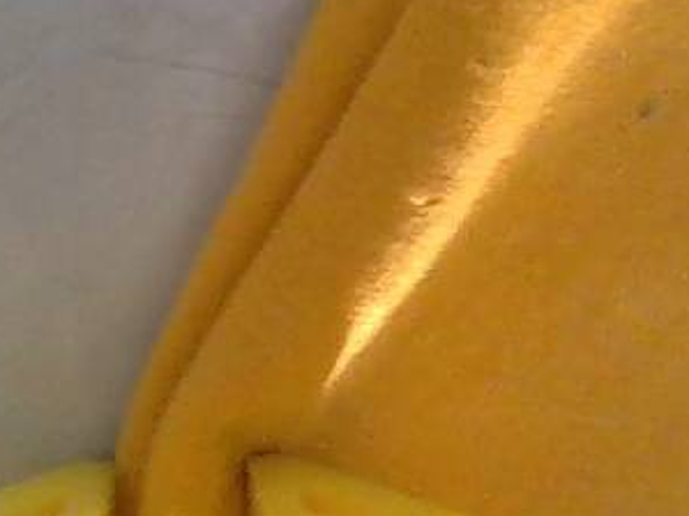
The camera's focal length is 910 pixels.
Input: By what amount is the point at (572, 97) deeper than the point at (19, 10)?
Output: approximately 2.0 cm
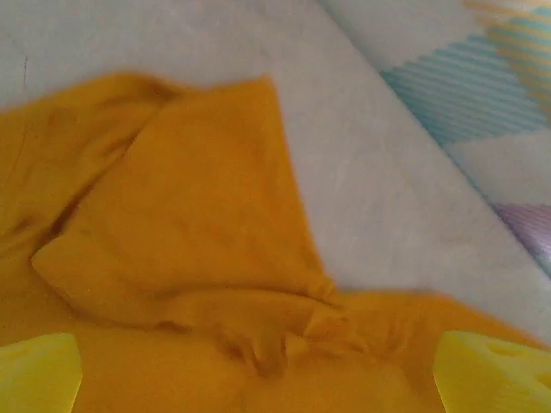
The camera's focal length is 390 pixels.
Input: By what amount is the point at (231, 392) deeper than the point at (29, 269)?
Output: approximately 5.4 cm
